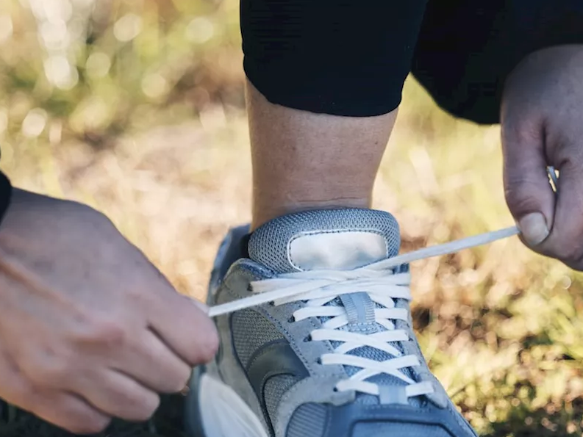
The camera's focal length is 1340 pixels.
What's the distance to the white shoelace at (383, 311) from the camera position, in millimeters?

672 millimeters

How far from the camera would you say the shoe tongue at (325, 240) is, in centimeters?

66.2 centimeters

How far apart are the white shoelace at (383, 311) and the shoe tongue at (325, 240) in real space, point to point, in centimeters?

4.7 centimeters

